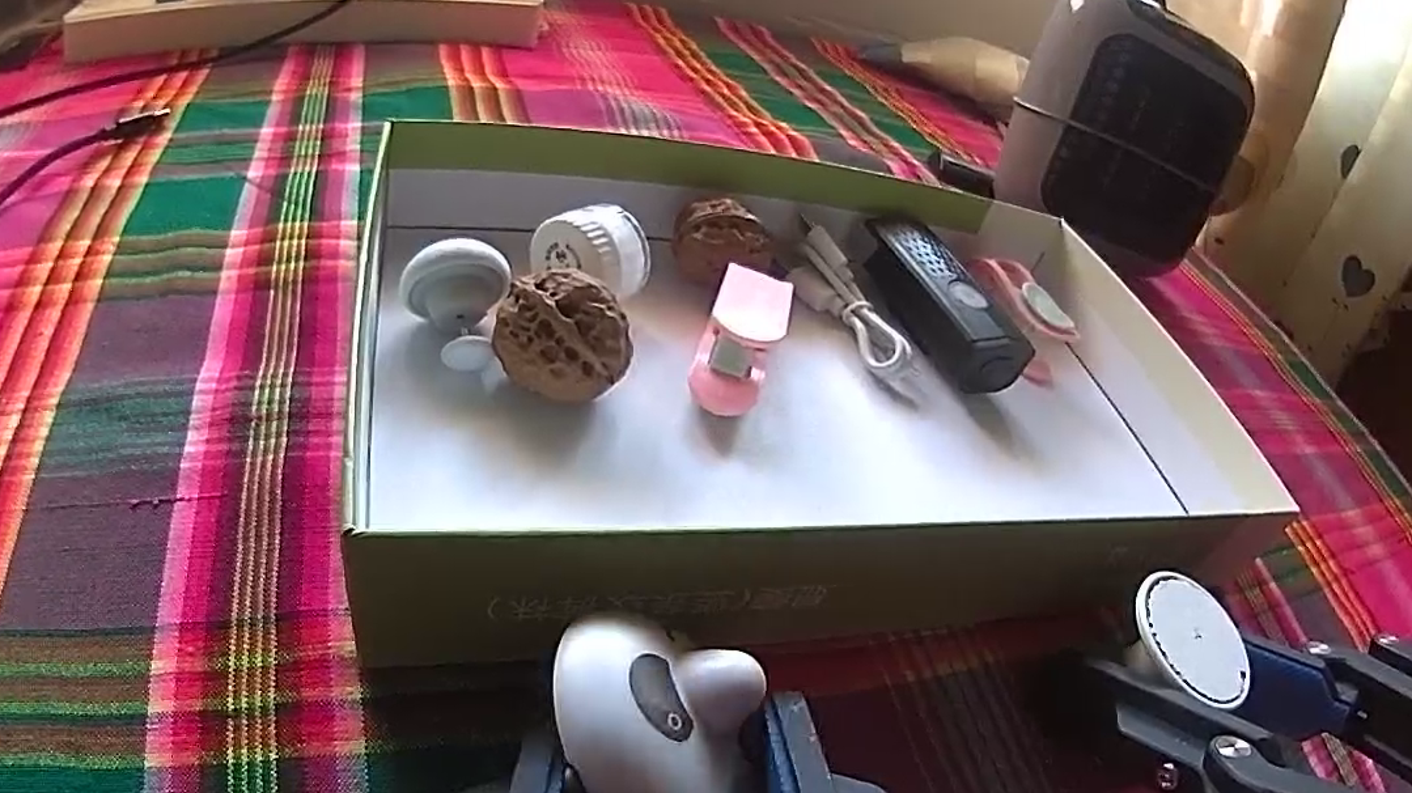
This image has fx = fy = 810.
Q1. If a zoomed-in crop is centered on the rough brown walnut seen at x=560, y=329 and I want it on the white round lid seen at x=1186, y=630 instead, which way do I slide the crop, right or left?
A1. Right.

Q2. Copying the photo's arrangement of the rough brown walnut and the white round lid onto a shelf, which side would the white round lid occupy, right or left?
A2. Right.

Q3. Cropping in from just one edge, from which edge, bottom or top, would the rough brown walnut survive longer than the white round lid?
A3. Bottom.

Q4. In a selfie-style mirrored version of this photo, is the shallow green-and-white box seen at x=444, y=500 on the right side?
A4. Yes.

Q5. Is the shallow green-and-white box seen at x=444, y=500 closest to the right or left edge of the photo?
A5. Left.

